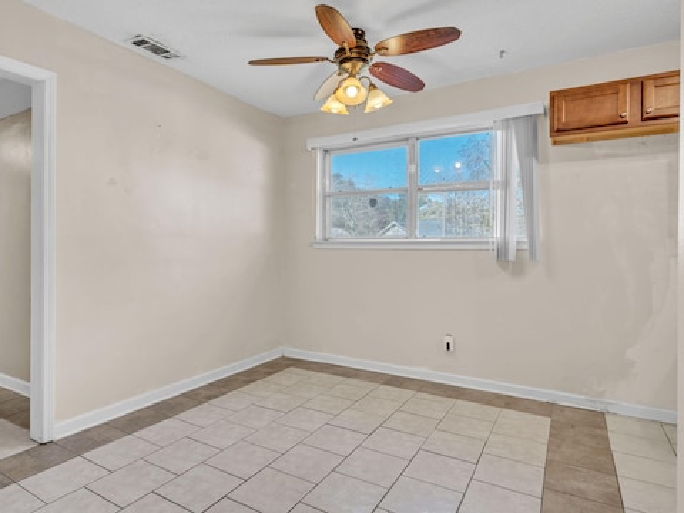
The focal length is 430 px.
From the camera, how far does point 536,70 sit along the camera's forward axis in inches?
139

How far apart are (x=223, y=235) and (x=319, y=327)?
1.43 m

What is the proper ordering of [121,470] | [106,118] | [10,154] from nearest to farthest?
[121,470], [106,118], [10,154]

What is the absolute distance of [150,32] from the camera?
2783 mm

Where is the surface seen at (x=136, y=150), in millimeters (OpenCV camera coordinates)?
(-1553, -799, 3094)

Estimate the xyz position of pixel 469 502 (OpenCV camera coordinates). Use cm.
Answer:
(61, 119, 212)

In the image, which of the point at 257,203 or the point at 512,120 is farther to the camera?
the point at 257,203

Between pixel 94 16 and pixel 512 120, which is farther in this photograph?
pixel 512 120

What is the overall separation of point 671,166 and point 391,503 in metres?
2.96

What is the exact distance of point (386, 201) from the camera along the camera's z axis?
4.37 metres

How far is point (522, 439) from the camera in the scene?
2836 mm

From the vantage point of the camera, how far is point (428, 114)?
13.0ft

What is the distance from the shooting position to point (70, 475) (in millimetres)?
2175

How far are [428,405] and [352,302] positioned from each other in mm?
1339

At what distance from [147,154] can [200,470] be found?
228 cm

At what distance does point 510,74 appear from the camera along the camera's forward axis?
3.62 m

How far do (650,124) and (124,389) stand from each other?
4078 millimetres

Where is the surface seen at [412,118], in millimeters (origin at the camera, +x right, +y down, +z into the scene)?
(647, -1284, 4044)

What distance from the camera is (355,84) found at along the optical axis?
2.59 m

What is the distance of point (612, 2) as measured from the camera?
2.63 m

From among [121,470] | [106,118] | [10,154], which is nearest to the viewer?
[121,470]

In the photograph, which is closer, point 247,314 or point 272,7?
point 272,7

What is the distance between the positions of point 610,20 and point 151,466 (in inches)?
152
